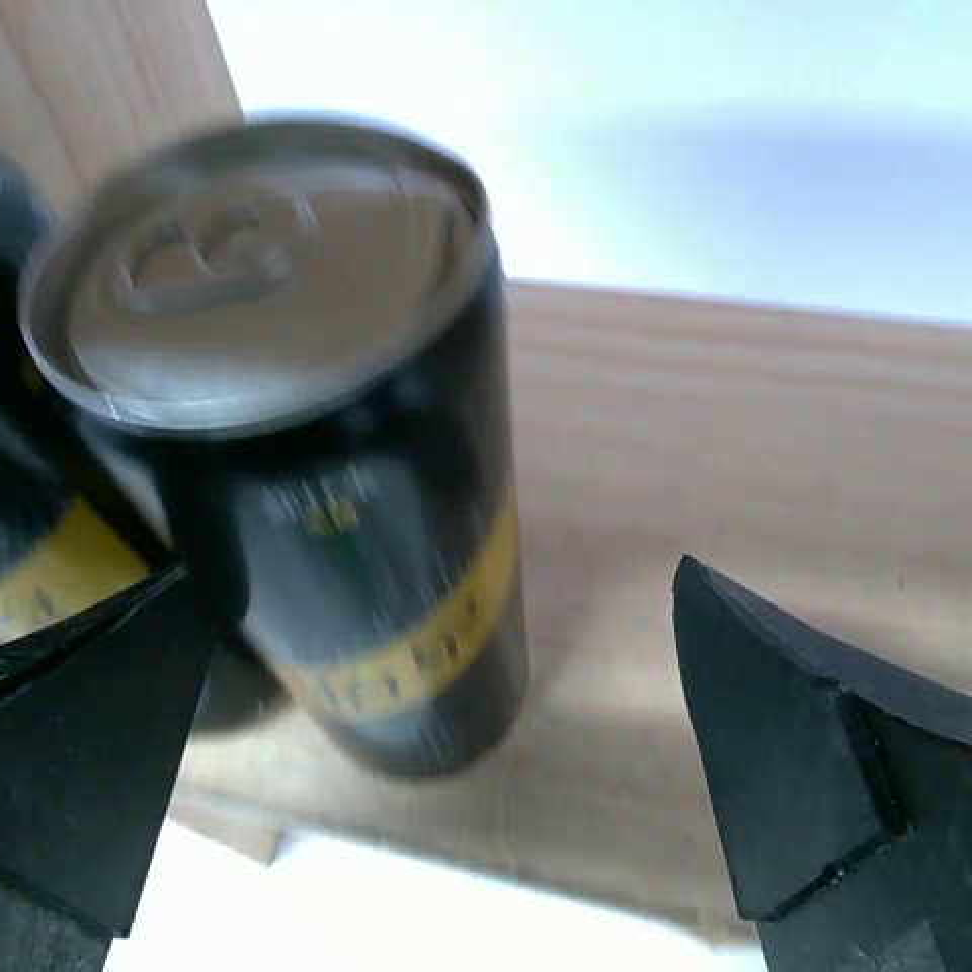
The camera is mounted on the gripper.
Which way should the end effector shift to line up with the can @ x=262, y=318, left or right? The can @ x=262, y=318 is positioned to the gripper's left.
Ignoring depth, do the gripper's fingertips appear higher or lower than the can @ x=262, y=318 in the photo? In the photo, the gripper's fingertips appear lower than the can @ x=262, y=318.
